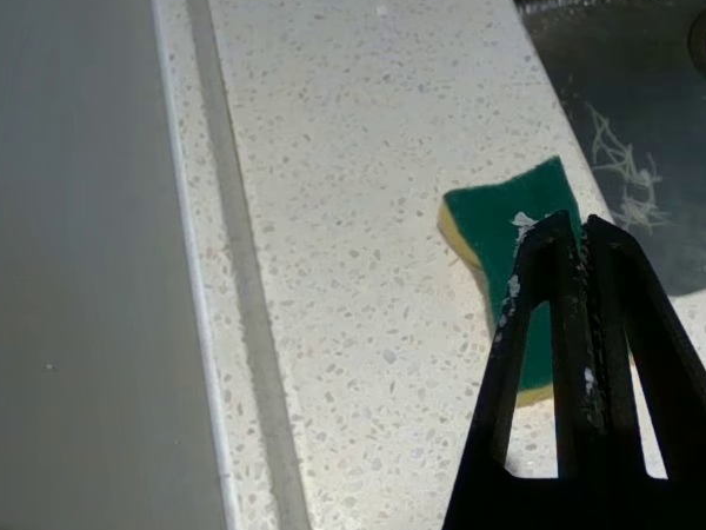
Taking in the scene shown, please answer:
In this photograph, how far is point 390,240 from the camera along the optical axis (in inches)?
13.07

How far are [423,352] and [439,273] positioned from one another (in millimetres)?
36

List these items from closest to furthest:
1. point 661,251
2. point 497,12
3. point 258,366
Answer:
point 258,366
point 497,12
point 661,251

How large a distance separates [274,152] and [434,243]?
0.090m

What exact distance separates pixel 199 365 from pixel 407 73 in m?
0.180

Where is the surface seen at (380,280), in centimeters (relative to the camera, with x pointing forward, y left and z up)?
(32.3, -1.3, -0.6)

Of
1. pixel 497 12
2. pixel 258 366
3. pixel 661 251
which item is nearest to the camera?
pixel 258 366

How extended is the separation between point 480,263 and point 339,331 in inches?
2.47

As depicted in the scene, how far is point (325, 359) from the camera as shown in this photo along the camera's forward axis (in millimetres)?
309

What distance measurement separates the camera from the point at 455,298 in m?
0.312

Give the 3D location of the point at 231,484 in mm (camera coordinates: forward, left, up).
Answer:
(256, 37, -70)

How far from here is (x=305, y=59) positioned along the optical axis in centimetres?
39.5

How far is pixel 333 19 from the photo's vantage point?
16.03 inches

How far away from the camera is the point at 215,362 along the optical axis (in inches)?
11.00

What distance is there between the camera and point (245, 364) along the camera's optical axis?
0.905 feet

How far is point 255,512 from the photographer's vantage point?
9.76 inches

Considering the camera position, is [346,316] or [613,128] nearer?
[346,316]

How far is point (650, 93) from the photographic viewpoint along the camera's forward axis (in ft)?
1.977

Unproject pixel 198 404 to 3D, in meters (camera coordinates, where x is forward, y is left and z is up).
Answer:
(0.268, 0.049, -0.046)

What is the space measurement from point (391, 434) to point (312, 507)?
0.123 feet

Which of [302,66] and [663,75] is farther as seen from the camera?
[663,75]

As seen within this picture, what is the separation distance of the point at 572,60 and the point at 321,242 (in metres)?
0.399
